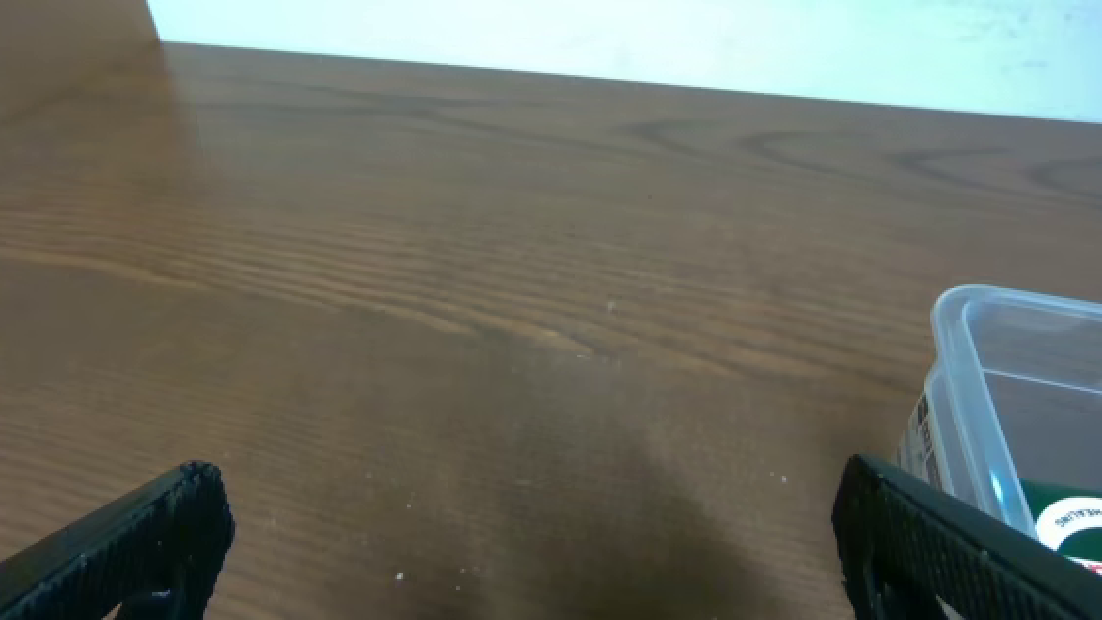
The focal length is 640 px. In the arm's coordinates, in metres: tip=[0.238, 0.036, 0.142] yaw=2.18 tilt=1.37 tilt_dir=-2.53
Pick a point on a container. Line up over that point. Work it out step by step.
Container: at (1027, 421)
Going straight down, the gripper lands: below the picture
Error right in the picture ≈ 0.195 m
Error up in the picture ≈ 0.099 m
Picture right, in the arm's axes = (cos(yaw), sin(yaw)) = (cos(2.18), sin(2.18)) = (-0.572, 0.820)
Picture up, in the arm's axes = (-sin(yaw), cos(yaw)) = (-0.820, -0.572)
Move = error right × picture right + error up × picture up = 0.195 × (-0.572, 0.820) + 0.099 × (-0.820, -0.572) = (-0.193, 0.103) m
Target = tip + move = (0.238, 0.036) + (-0.193, 0.103) = (0.045, 0.139) m
Distance to move = √((-0.193)² + 0.103²) = 0.219 m
Lined up already (within 0.02 m)? 0.219 ≥ 0.02, so no
